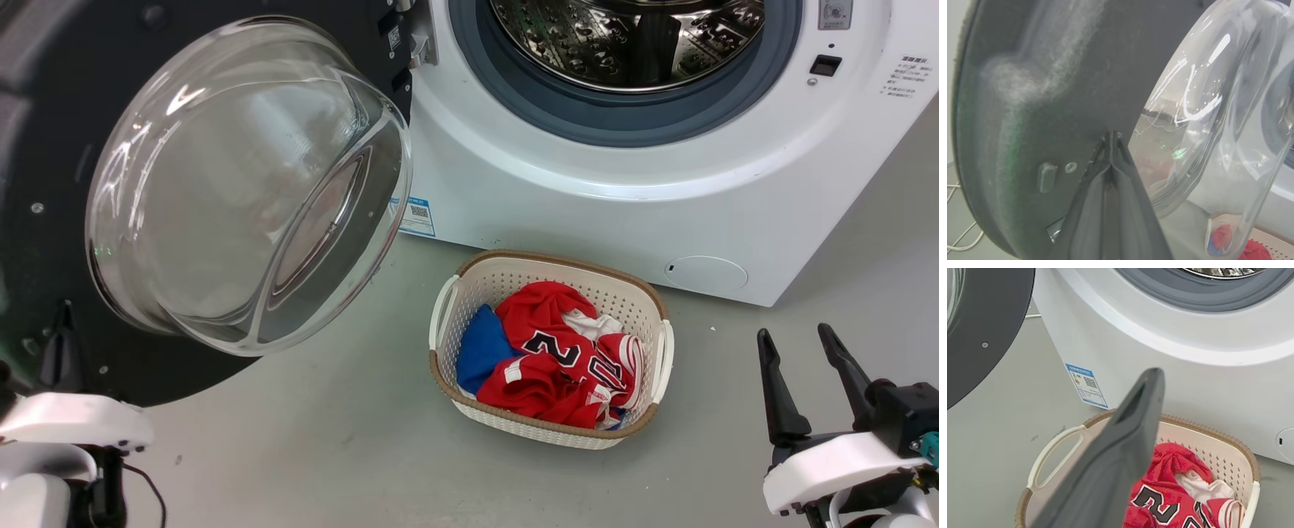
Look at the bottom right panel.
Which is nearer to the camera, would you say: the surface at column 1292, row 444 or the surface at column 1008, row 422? The surface at column 1292, row 444.
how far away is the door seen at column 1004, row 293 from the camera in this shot About 50.1 centimeters.
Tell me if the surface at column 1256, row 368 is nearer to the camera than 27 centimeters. No.
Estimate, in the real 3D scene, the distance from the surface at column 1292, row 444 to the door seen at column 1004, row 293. About 47.6 centimeters.
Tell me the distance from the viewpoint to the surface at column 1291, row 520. About 53.2 centimeters.
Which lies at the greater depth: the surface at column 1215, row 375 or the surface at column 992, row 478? The surface at column 992, row 478.
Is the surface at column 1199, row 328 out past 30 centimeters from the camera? Yes.
